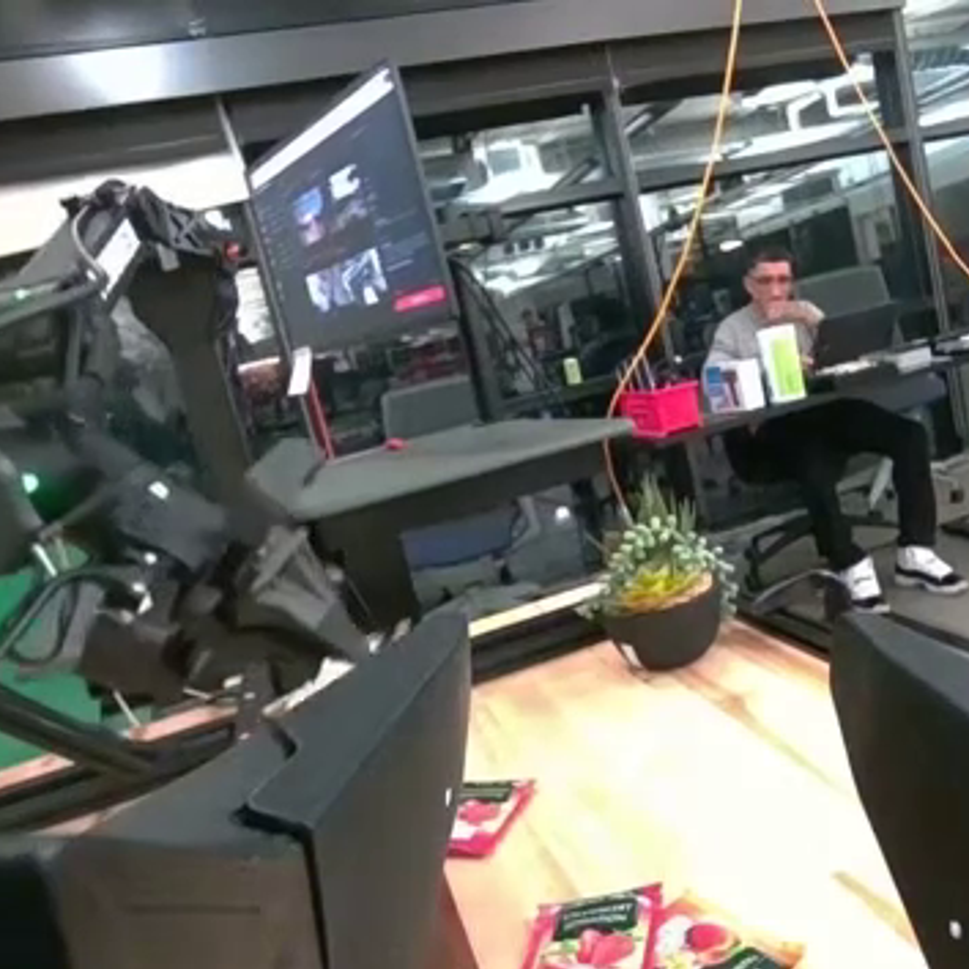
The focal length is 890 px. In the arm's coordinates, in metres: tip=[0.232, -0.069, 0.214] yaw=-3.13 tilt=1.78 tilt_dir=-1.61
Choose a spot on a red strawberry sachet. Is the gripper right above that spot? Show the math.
Red strawberry sachet: at (595, 932)
Spot straight below the gripper: below the picture
Gap right in the picture ≈ -0.056 m
Gap up in the picture ≈ 0.268 m
Picture right, in the arm's axes = (cos(yaw), sin(yaw)) = (cos(-3.13), sin(-3.13)) = (-1.000, -0.012)
Picture up, in the arm's axes = (-sin(yaw), cos(yaw)) = (0.012, -1.000)
Move = gap right × picture right + gap up × picture up = -0.056 × (-1.000, -0.012) + 0.268 × (0.012, -1.000) = (0.059, -0.267) m
Target = tip + move = (0.232, -0.069) + (0.059, -0.267) = (0.291, -0.336) m
Length of the move = √(0.059² + (-0.267)²) = 0.273 m
Lined up (within 0.02 m)? 0.273 ≥ 0.02, so no
